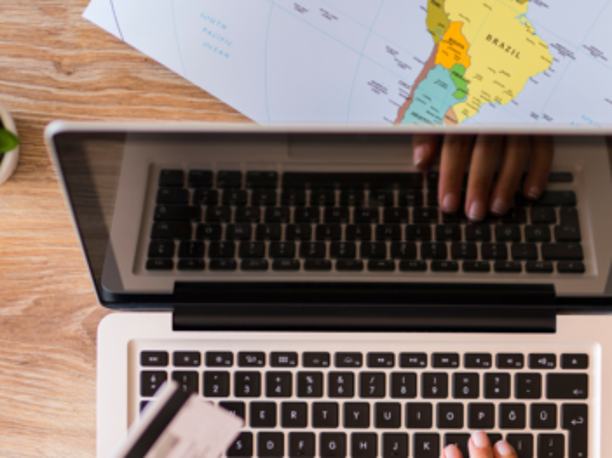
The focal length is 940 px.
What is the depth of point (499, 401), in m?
0.56
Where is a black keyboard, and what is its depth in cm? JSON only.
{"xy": [375, 425], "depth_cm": 55.9}
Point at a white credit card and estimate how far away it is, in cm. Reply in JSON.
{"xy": [161, 457], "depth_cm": 47.0}
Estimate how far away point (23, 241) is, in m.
0.59
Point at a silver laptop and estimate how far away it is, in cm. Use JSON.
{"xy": [360, 373], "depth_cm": 56.0}
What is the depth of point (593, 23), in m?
0.58
